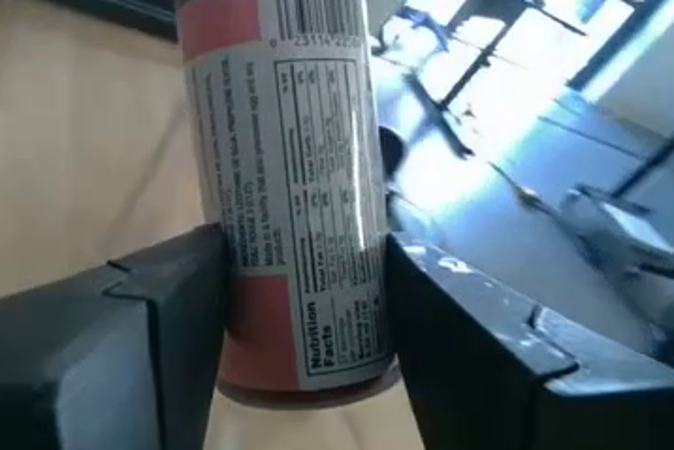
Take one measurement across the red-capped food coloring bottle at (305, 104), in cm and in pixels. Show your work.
Real size ~ 3.0 cm
Edges: (194, 117), (371, 97)
Size in the image = sqrt((371 - 194)**2 + (117 - 97)**2) = 178 px
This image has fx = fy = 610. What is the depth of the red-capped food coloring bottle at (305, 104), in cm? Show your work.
Distance from the camera = focal length * real size / size in the image = 610 * 3.0 / 178 = 10.3 cm
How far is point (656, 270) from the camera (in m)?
2.933
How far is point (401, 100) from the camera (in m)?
3.202
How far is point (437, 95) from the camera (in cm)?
340.4
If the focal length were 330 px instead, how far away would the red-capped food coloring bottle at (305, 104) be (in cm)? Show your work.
Distance from the camera = focal length * real size / size in the image = 330 * 3.0 / 178 = 5.6 cm
